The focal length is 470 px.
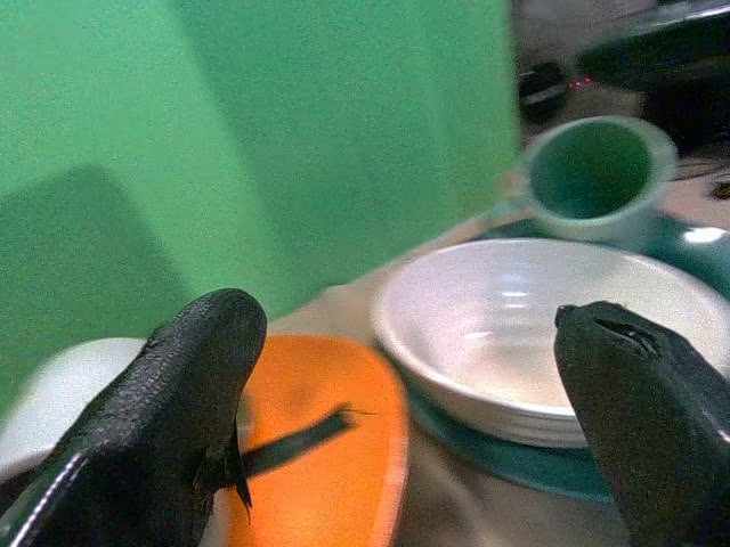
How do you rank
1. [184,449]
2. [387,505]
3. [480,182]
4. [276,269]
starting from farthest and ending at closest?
[480,182] > [276,269] > [387,505] > [184,449]

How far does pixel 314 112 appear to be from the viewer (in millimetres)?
338

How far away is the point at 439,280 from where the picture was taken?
0.27m

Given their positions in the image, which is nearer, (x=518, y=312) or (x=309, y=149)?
(x=518, y=312)

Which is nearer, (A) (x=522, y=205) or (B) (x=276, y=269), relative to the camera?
(A) (x=522, y=205)

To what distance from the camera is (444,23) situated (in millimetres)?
353

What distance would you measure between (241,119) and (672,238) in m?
0.30

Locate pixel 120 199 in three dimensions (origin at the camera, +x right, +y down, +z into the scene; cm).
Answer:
(-16.6, -4.8, 30.5)

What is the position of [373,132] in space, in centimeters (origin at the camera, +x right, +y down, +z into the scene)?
(0.2, -11.0, 36.3)

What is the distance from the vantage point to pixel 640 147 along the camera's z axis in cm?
26.8

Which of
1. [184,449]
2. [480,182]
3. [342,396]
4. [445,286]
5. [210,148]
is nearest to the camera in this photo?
[184,449]

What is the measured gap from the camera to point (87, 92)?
27.5 centimetres

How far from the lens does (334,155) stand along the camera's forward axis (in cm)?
35.7

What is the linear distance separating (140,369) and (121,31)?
0.927 ft

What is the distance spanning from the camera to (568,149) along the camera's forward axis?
0.979 ft

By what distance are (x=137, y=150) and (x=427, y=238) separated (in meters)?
0.24

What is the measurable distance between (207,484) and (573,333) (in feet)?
0.24

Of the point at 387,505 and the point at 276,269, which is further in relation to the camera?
the point at 276,269

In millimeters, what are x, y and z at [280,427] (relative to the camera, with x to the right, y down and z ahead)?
(-45, 78, 232)

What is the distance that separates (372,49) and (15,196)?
9.99 inches

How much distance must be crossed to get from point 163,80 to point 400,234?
0.22 m

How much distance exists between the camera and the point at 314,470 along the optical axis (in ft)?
0.69

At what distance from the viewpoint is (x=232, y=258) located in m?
0.35
